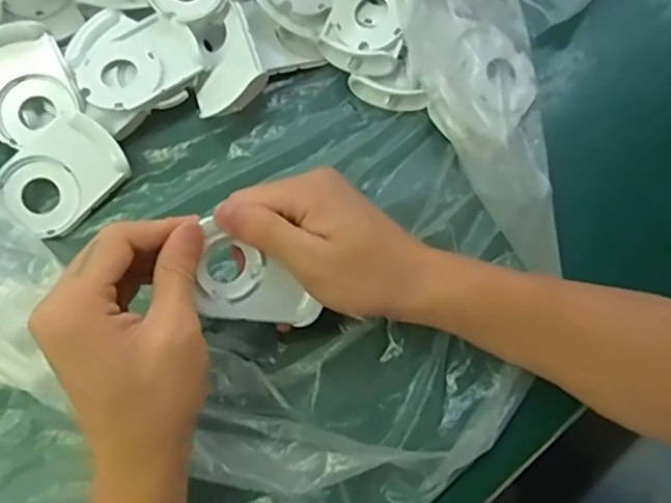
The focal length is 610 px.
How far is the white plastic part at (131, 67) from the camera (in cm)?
40.8
